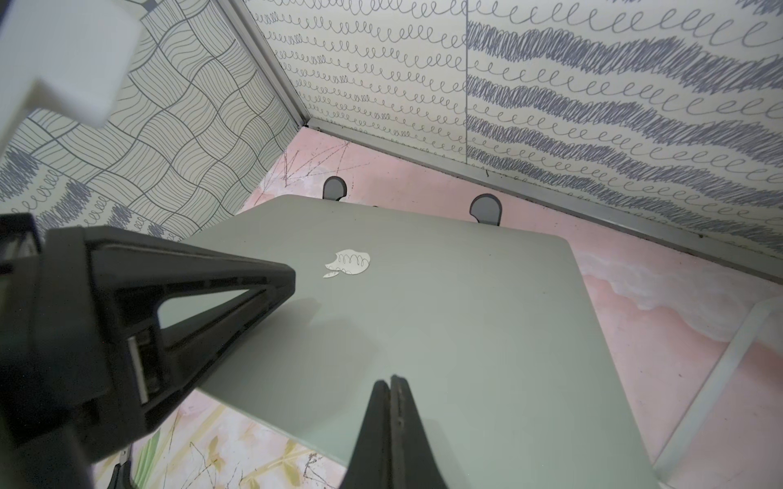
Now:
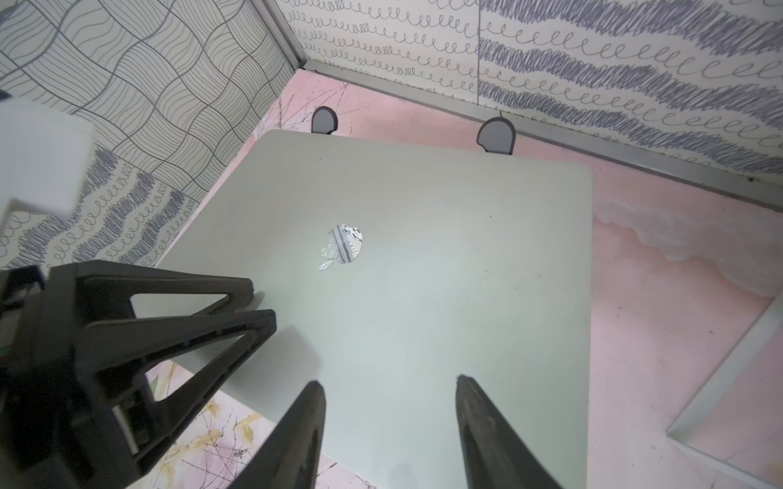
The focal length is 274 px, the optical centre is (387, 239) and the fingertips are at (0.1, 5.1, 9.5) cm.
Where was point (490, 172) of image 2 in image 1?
[483, 242]
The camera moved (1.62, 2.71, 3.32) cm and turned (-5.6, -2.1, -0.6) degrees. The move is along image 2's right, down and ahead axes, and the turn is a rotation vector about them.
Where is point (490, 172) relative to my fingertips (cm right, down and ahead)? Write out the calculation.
Match in image 1: (483, 242)
Lens distortion: small, but non-square pixels can throw off triangulation
Estimated depth: about 20.6 cm
Right of the camera: about 7.7 cm
Down from the camera: about -4.7 cm
From the fingertips = (right, down, depth) - fingertips = (7.7, -4.7, 20.6) - (0.1, 5.1, 9.5) = (7.6, -9.8, 11.1) cm
Between the fingers? no
